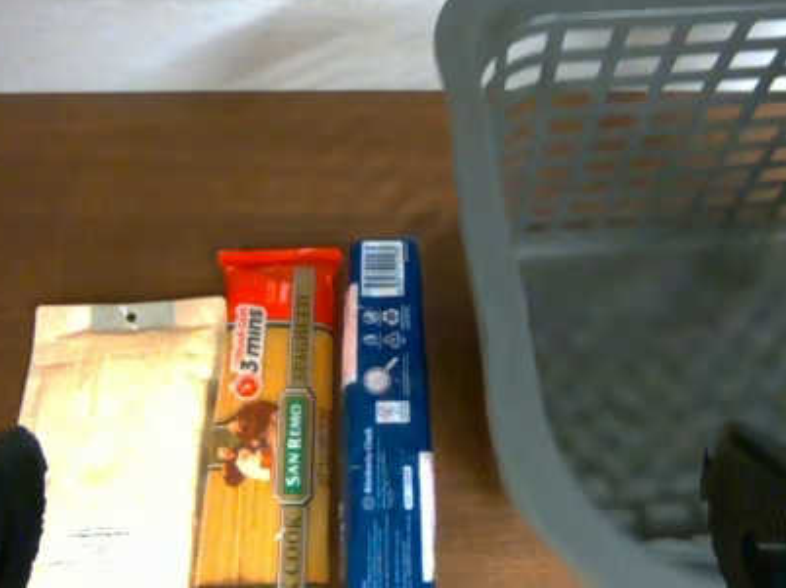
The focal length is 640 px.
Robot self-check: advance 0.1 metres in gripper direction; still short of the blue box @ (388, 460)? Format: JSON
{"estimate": true}

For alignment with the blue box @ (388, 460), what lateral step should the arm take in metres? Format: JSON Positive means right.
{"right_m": -0.007}

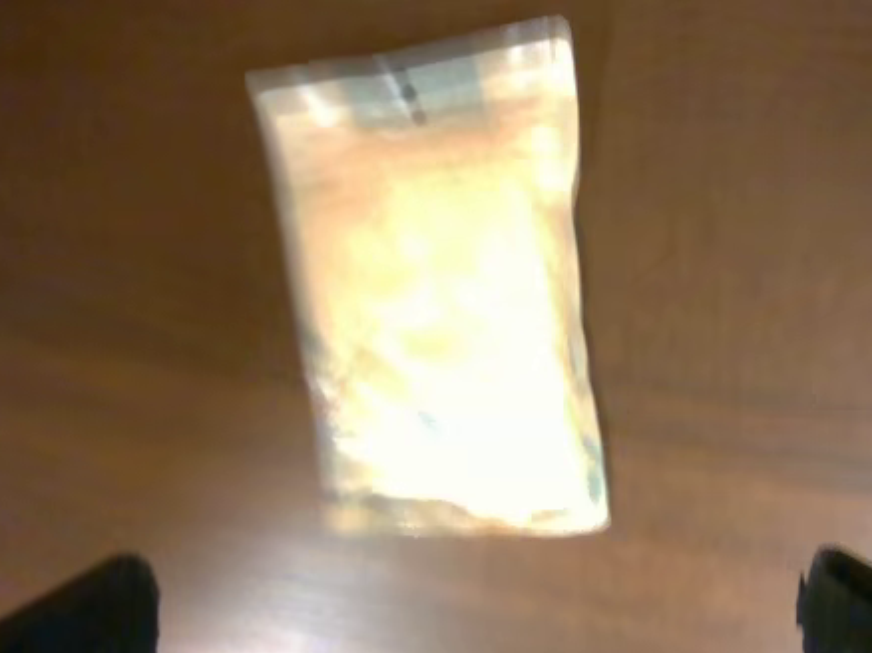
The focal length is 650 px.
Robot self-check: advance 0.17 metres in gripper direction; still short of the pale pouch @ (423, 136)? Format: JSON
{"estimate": true}

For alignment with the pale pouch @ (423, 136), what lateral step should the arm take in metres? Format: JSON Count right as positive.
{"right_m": -0.037}

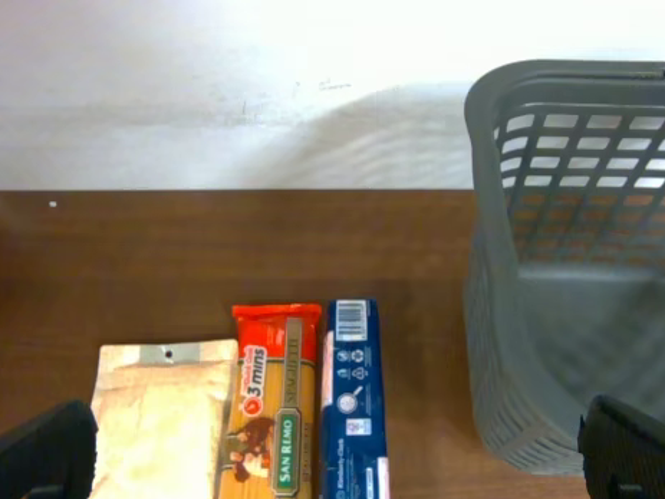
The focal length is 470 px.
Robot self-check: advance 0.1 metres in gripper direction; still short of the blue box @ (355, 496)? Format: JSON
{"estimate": true}

